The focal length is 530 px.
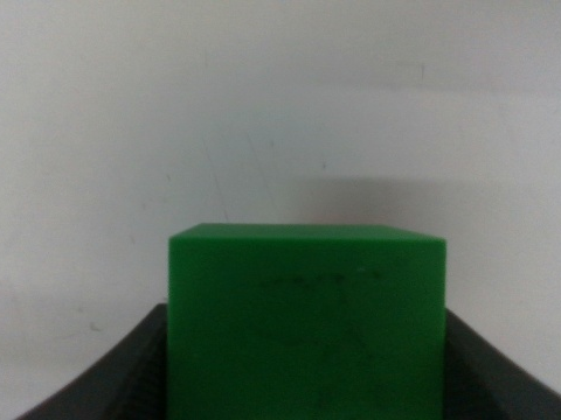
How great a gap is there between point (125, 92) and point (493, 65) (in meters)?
0.187

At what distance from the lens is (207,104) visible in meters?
0.269

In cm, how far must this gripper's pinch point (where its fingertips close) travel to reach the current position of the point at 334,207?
15.6

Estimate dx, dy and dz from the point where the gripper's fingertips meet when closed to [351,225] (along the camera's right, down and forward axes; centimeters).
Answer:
(3.1, -2.4, 14.1)

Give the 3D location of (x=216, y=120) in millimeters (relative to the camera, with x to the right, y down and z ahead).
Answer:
(-33, -46, 269)

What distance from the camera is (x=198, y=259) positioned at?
0.325ft

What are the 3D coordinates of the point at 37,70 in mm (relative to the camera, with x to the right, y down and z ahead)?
(-124, -72, 269)

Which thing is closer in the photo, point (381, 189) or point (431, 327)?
point (431, 327)

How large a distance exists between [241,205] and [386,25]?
0.387 feet

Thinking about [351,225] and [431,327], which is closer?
[431,327]

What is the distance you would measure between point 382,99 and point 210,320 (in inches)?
7.83

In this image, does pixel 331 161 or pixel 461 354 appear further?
pixel 331 161

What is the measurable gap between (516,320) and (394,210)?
81mm

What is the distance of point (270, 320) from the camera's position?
0.098 meters

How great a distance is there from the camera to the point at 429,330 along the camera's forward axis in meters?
0.104

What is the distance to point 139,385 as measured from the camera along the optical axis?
0.088m

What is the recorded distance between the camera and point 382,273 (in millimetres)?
99

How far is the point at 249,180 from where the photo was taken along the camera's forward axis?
0.881ft

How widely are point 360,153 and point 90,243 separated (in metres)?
0.145

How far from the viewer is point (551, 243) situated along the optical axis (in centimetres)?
26.9

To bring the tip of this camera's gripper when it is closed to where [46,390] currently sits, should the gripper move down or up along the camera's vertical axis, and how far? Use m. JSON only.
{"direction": "down", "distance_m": 0.060}

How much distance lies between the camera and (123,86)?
0.269 m

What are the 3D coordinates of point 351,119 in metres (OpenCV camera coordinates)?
(0.036, -0.046, 0.270)

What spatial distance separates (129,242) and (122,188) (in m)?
0.028

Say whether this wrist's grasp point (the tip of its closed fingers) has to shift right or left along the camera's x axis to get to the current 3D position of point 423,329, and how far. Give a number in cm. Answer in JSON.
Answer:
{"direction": "right", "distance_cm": 2.4}
